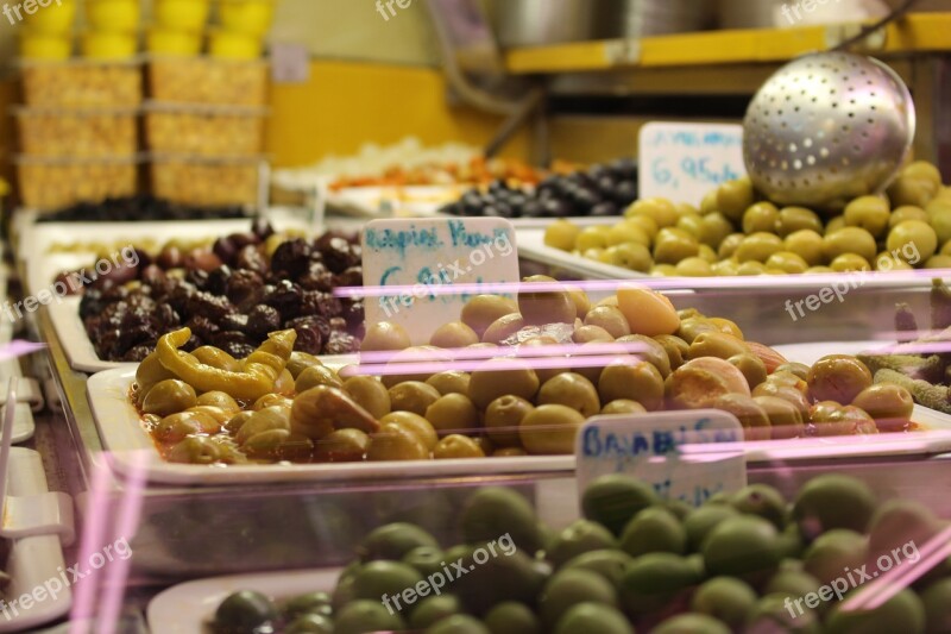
pixel [844, 92] z-depth: 125 cm
the large green olive at [571, 393] z distance from camera: 79 cm
spatial distance the white price tag at [666, 452] to the brown olive at [502, 381]: 11 cm
pixel [678, 435] distance from lens: 71 cm
pixel [575, 361] depth (from camera): 81 cm
range to the brown olive at [502, 381]: 80 cm
